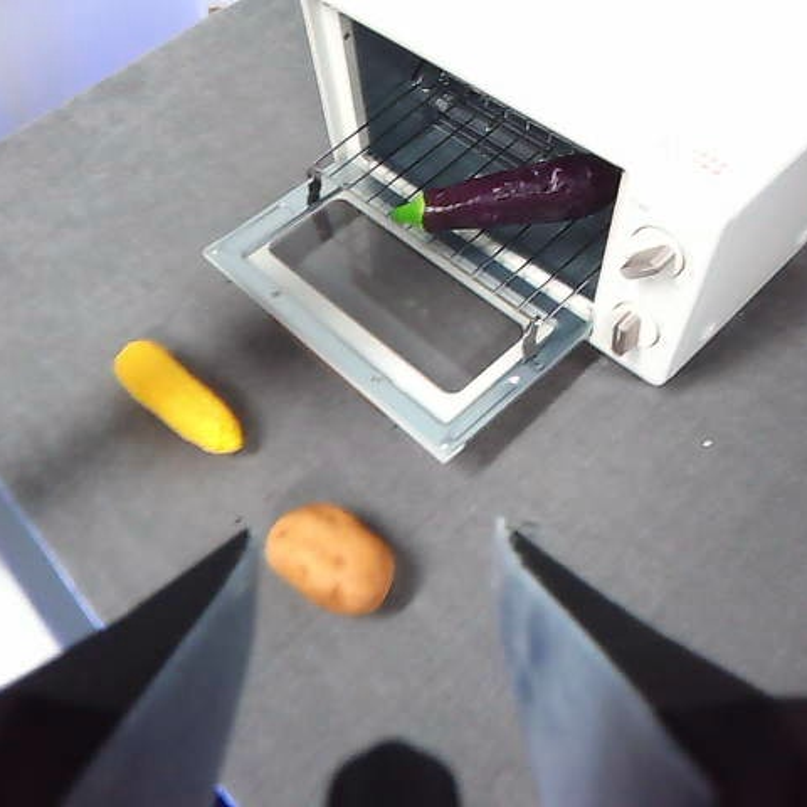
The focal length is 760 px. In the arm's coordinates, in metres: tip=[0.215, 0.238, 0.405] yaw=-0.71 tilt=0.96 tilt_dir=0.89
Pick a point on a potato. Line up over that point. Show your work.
Potato: pixel (323, 550)
Where the gripper would land: (406, 805)
Gap right in the picture ≈ -0.051 m
Gap up in the picture ≈ 0.138 m
Picture right, in the arm's axes = (cos(yaw), sin(yaw)) = (cos(-0.71), sin(-0.71)) = (0.758, -0.652)
Picture up, in the arm's axes = (-sin(yaw), cos(yaw)) = (0.652, 0.758)
Move = gap right × picture right + gap up × picture up = -0.051 × (0.758, -0.652) + 0.138 × (0.652, 0.758) = (0.051, 0.138) m
Goal = tip + move = (0.215, 0.238) + (0.051, 0.138) = (0.266, 0.376) m
Length of the move = √(0.051² + 0.138²) = 0.147 m
Lined up to begin with (within 0.02 m)? 0.147 ≥ 0.02, so no
